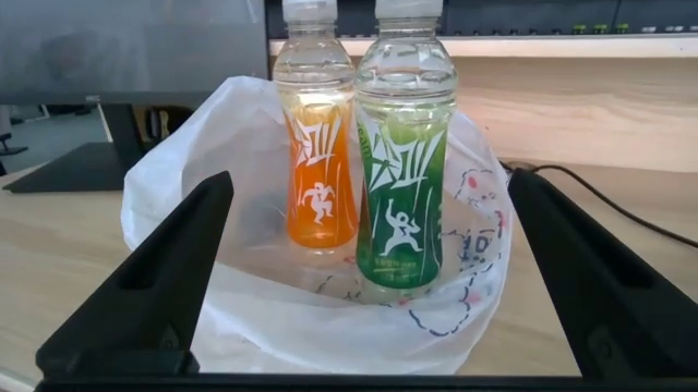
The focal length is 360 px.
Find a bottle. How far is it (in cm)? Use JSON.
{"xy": [406, 83], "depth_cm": 21.1}
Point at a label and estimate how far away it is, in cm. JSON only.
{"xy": [404, 148], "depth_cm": 22.6}
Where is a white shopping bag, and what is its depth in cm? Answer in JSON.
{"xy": [287, 322], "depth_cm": 22.0}
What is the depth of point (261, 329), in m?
0.210
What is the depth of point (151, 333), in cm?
6.9
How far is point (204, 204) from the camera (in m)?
0.102
